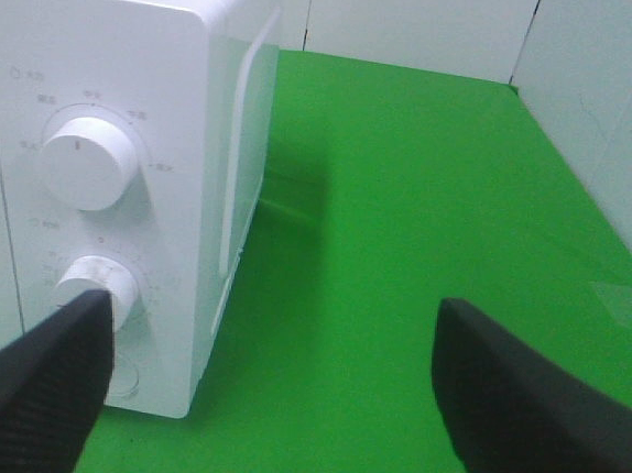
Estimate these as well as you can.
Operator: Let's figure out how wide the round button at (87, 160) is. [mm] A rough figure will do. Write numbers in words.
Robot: Thirty-nine millimetres.
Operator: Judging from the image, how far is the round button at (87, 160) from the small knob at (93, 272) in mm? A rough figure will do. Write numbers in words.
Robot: Sixty-one millimetres.
